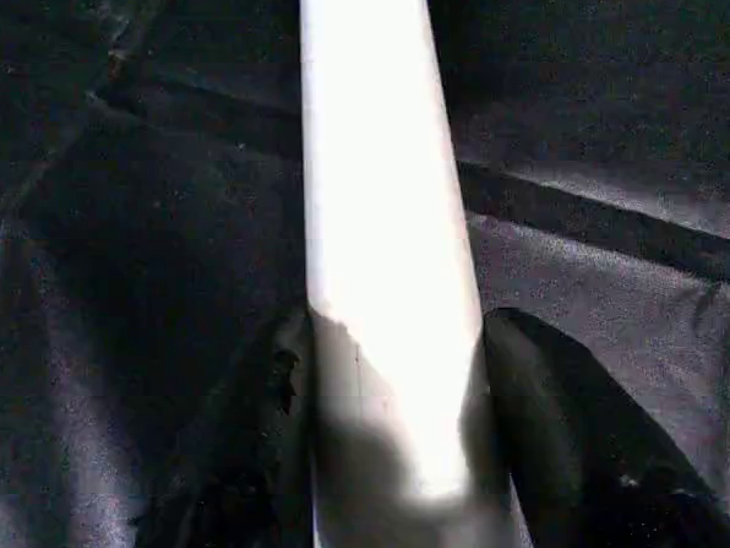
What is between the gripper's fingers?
A long white object

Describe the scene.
A long, smooth, bright white object runs from the top of the view down between two dark gripper fingers. Behind it is a dark, creased, sheet-like surface with a darker band across it. Strong light washes out much of the white object, while shadows fall on its lower end.

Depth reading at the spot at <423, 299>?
9.8 cm

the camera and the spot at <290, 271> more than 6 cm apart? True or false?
True

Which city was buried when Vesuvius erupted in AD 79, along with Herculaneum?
Pompeii was buried by the eruption.

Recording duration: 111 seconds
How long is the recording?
The recording lasts 111 seconds.

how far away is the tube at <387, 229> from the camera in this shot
10.3 cm

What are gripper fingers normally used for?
Grasping and holding things

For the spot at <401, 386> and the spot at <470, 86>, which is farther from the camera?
The spot at <470, 86>

